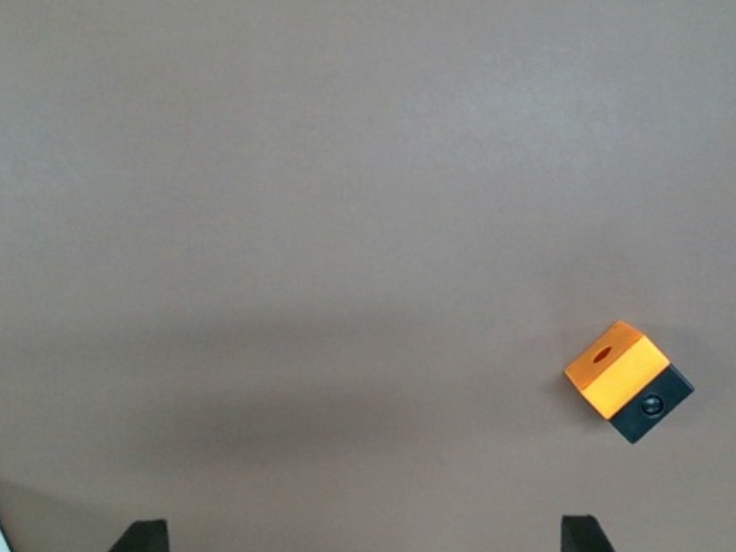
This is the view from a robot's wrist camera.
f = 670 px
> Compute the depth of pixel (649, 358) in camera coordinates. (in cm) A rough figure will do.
approximately 53 cm
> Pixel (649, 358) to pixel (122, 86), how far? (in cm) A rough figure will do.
approximately 52 cm
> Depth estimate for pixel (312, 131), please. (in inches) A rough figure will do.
approximately 24 in
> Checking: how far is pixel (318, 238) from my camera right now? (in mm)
approximately 618 mm
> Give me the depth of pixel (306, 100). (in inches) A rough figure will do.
approximately 24 in
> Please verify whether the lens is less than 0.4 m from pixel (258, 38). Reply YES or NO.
NO
